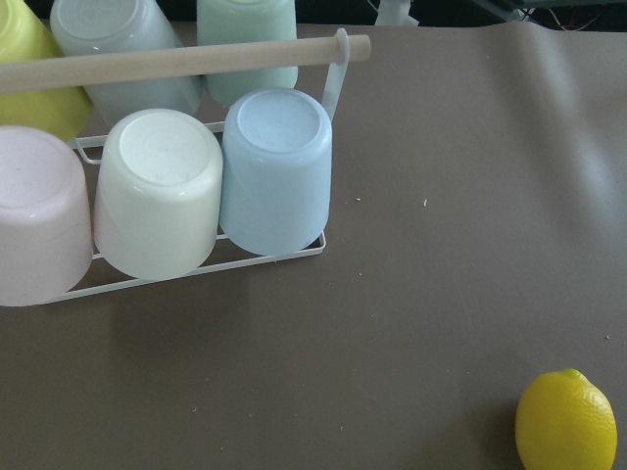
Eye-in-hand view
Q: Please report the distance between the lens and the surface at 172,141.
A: 22 cm
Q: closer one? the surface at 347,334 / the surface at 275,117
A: the surface at 275,117
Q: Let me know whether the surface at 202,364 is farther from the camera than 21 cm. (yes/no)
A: yes
